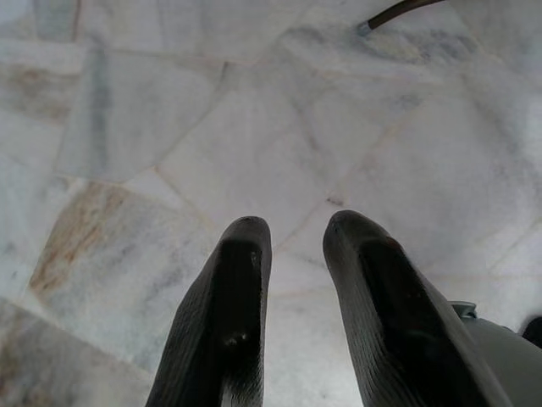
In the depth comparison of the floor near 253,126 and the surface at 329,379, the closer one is the surface at 329,379.
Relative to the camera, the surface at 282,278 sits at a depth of 674 millimeters.
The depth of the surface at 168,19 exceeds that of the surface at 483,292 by 211 millimeters.
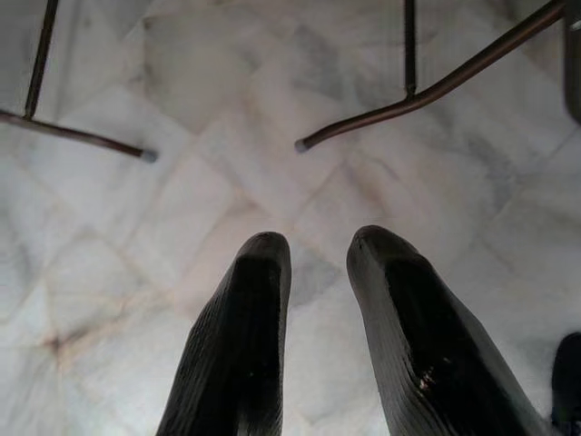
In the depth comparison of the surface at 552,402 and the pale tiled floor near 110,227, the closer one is the surface at 552,402.
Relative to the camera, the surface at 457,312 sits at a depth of 65 millimeters.
